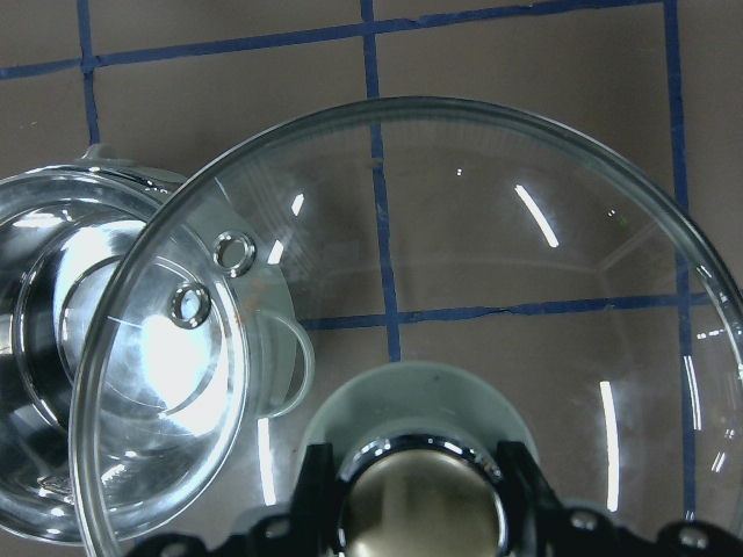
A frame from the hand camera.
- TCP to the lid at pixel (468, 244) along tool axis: 0.29m.
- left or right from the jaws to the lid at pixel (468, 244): Right.
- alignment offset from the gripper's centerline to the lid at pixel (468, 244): Right by 0.06m / up by 0.05m.
